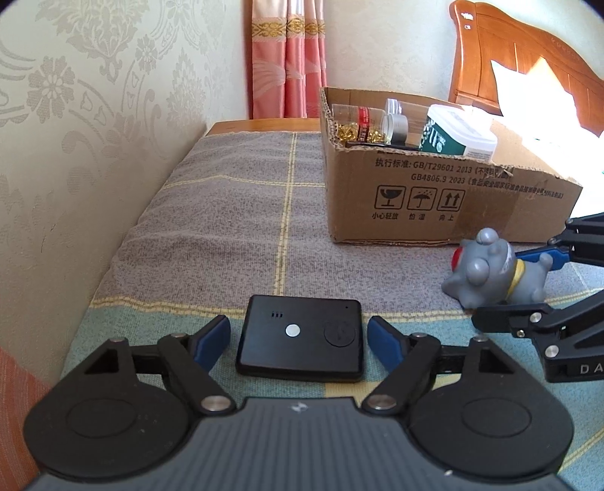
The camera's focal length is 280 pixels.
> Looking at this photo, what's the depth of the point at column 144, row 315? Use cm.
Maybe 16.4cm.
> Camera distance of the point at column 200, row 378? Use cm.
The point at column 200, row 378 sits about 7.0cm away.
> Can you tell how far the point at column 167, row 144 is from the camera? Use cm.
It's about 30.3cm away.
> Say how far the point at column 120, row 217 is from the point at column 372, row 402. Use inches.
roughly 9.8in
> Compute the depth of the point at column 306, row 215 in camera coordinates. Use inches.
9.4in or so.
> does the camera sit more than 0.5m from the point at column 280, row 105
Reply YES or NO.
YES
